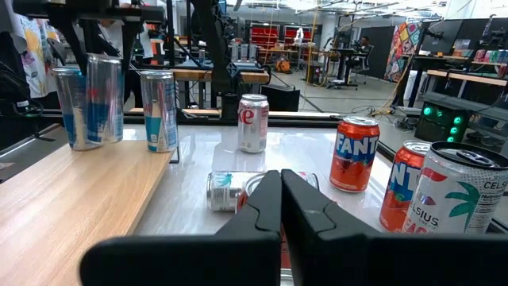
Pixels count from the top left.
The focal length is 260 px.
Suppose the image is cut down the middle and the two halves trade places. Would the red Fanta can seen at 359,128 then sit in the right-hand half? -> No.
Suppose the Diet Coke can seen at 252,107 leans over sideways onto the white can seen at 463,181. Which side of the Diet Coke can seen at 252,107 should be propped, left or right, camera's view? -> Right.
If a horizontal line swept down the image from its top edge, which would it touch first, the white can seen at 463,181 or the Diet Coke can seen at 252,107? -> The Diet Coke can.
Would it be a mistake to say the red Fanta can seen at 359,128 is farther from the camera than the white can seen at 463,181? -> No.
Suppose the picture is reflected across a vertical line. Would the white can seen at 463,181 then sit to the right or left of the Diet Coke can seen at 252,107? -> Left.
Would the Diet Coke can seen at 252,107 need a longer hook than the white can seen at 463,181 to pull it in to the camera? -> Yes.
